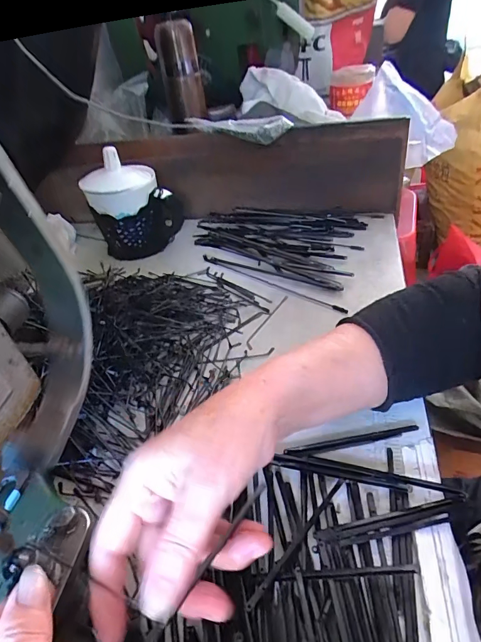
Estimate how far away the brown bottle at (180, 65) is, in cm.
61.9
